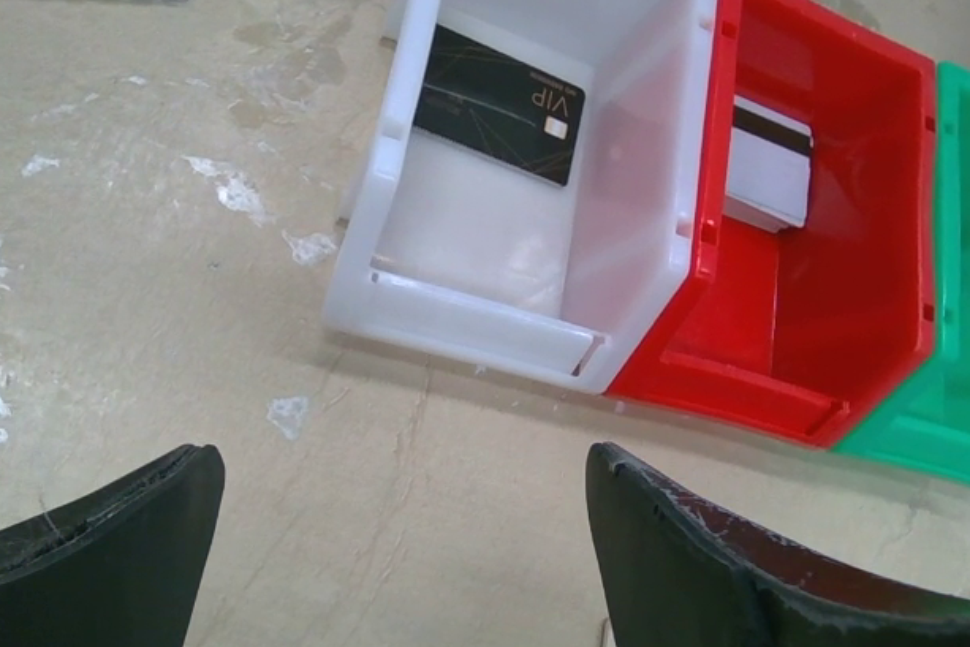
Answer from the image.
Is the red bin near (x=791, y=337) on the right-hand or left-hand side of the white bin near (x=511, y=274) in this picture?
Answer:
Right.
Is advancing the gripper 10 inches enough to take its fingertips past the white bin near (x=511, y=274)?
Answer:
Yep.
